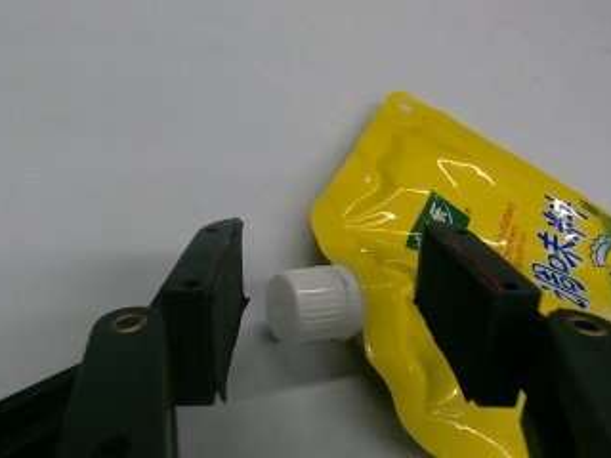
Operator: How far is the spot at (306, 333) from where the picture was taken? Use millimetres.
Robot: 101mm
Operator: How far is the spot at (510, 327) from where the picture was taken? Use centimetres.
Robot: 7.3cm
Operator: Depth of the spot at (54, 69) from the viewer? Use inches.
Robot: 6.7in
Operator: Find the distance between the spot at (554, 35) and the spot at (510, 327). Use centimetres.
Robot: 52.4cm
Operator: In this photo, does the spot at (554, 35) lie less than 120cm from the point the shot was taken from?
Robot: Yes
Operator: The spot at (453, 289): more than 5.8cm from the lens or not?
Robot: Yes
